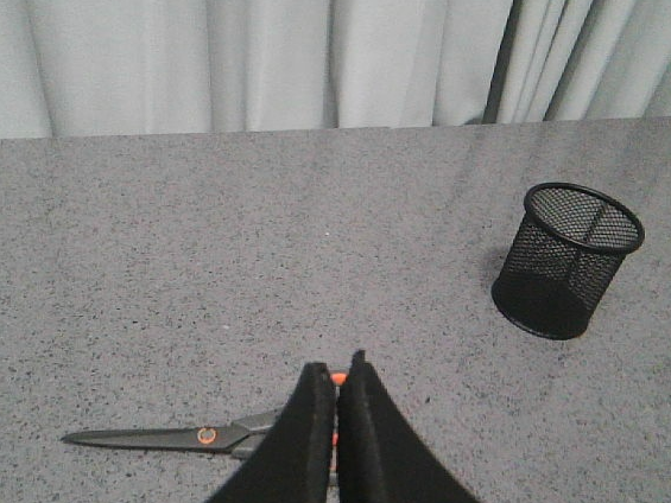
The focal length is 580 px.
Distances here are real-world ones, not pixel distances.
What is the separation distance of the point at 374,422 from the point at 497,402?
13.88 inches

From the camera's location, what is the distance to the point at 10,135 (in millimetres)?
570

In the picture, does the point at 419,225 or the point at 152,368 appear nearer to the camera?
the point at 152,368

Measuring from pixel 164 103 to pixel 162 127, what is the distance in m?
0.028

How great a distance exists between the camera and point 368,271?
50.3 cm

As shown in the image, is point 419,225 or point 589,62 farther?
point 589,62

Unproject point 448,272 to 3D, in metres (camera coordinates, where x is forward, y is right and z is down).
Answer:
(0.519, 0.100, 0.018)

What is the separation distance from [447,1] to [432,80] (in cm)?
9.2

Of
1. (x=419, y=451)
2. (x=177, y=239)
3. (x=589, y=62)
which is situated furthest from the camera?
(x=589, y=62)

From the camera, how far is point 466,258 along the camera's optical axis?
0.540 m

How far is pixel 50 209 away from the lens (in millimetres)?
498

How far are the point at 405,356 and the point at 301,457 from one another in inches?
14.30

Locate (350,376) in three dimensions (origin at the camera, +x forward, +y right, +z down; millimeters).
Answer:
(105, 3, 22)

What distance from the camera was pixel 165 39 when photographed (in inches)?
21.94

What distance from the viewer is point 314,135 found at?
0.676 meters

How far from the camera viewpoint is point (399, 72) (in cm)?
67.6

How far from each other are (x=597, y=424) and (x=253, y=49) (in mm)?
470

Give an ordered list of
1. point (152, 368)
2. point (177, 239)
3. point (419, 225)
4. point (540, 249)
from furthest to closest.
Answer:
1. point (419, 225)
2. point (177, 239)
3. point (540, 249)
4. point (152, 368)

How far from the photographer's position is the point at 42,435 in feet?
1.125

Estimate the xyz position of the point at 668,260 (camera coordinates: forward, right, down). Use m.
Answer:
(0.590, 0.334, 0.009)

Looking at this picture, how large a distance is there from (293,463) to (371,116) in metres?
0.664

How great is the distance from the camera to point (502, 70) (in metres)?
0.777

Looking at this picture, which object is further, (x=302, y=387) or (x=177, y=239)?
(x=177, y=239)
